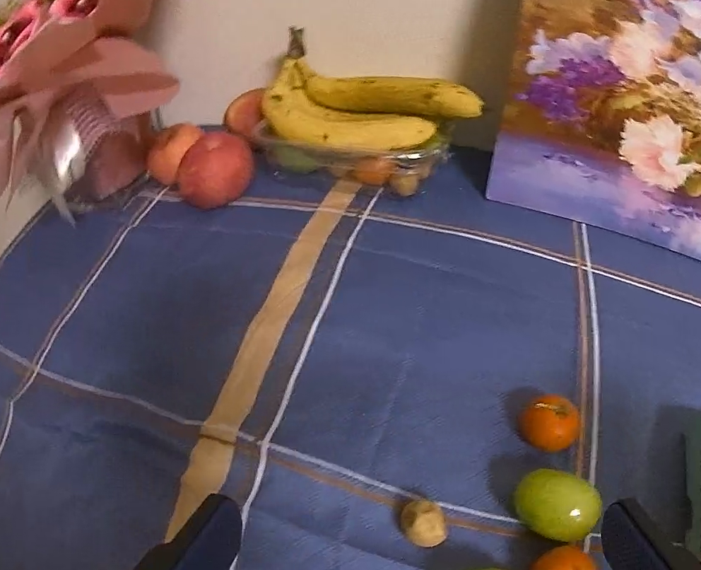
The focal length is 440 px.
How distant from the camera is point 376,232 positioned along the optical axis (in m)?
0.373

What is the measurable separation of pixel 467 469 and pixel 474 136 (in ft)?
1.235

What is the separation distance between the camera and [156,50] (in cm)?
47.8

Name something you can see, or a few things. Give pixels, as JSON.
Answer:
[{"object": "pink bouquet", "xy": [51, 78]}]

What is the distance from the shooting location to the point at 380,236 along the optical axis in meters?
0.368

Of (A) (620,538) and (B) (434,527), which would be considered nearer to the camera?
(A) (620,538)

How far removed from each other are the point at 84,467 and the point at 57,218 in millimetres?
351

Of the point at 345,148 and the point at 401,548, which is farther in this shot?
the point at 345,148

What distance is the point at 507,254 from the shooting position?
0.348m

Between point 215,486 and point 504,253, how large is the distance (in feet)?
0.931

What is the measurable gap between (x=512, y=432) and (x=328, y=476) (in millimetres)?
117

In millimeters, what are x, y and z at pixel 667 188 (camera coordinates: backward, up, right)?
(-330, 110, 295)

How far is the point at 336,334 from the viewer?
301mm

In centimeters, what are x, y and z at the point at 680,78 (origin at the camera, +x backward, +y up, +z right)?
(-27.1, 20.5, 27.4)

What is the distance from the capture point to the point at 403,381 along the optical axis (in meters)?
0.273

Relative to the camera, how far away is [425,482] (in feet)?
0.744

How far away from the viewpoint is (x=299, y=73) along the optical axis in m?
0.420

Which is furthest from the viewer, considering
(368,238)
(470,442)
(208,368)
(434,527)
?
(368,238)
